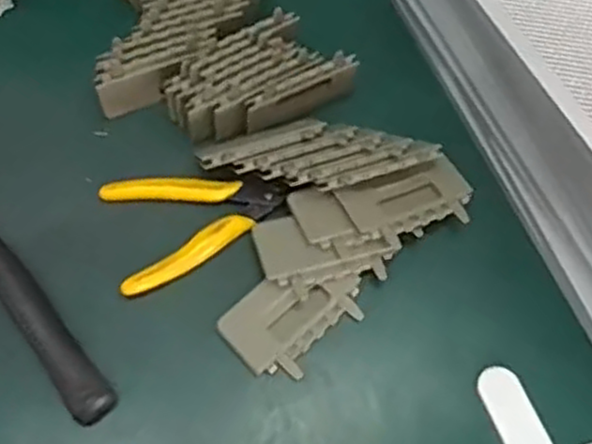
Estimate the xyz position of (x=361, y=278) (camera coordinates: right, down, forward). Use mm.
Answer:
(41, 33, 469)

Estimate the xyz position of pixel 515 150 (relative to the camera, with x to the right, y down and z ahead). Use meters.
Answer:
(0.144, -0.049, 0.484)

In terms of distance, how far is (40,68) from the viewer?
53.6 cm

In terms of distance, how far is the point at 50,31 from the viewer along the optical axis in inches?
21.67

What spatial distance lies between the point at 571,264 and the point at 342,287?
141mm

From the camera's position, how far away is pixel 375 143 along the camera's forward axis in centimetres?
47.6

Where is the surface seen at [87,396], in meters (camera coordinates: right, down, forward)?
(-0.116, 0.095, 0.423)

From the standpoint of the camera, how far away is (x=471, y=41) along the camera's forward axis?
0.504 metres

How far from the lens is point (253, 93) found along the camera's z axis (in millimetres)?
481

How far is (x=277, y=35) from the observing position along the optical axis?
50.3 cm

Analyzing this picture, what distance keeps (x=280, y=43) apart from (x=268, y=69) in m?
0.022

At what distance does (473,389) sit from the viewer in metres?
0.452

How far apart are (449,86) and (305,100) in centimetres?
11.0

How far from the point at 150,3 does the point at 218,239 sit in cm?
17.8

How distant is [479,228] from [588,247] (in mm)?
69

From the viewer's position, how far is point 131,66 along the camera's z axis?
0.486 metres

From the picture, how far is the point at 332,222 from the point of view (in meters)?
0.468
